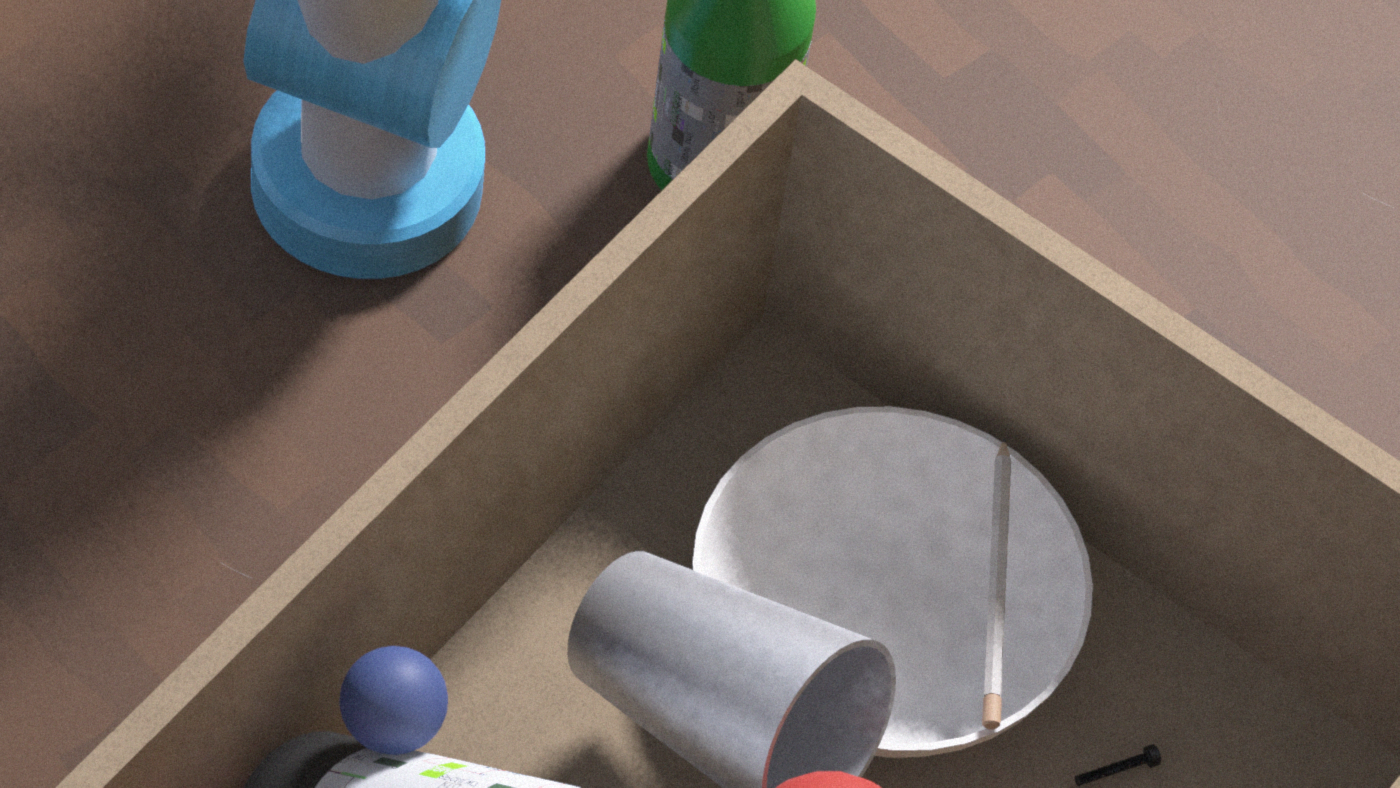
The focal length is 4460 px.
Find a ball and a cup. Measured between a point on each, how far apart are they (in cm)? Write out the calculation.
Ball: pixel (393, 700), depth ≈ 174.0 cm
Cup: pixel (731, 674), depth ≈ 177.3 cm
Offset across the image ≈ 13.2 cm
Depth offset = 177.3 - 174.0 = 3.3 cm
Straight-line distance = √(offset across the image² + depth offset²) = √(13.2² + 3.3²) = 13.6 cm
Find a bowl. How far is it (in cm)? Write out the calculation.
Pixel: (908, 560)
Opposite edges: (779, 431), (1042, 701)
Span in pixels = √((1042 - 779)² + (701 - 431)²) = 377 px
Actual span ≈ 16.6 cm
Depth = focal length × actual span / span in pixels = 4460 × 16.6 / 377 = 196.4 cm
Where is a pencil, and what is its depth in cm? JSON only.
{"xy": [997, 590], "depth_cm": 187.7}
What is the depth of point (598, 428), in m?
1.91
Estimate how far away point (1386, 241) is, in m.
2.08
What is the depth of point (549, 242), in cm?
203.3
